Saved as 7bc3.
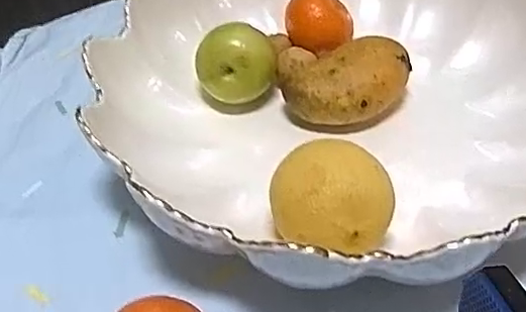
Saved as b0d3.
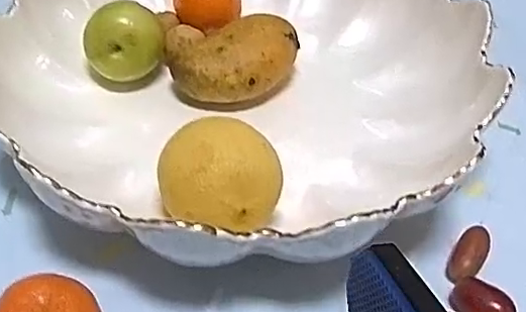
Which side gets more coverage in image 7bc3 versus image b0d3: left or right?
Left

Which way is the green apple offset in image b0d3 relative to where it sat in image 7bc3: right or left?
Left

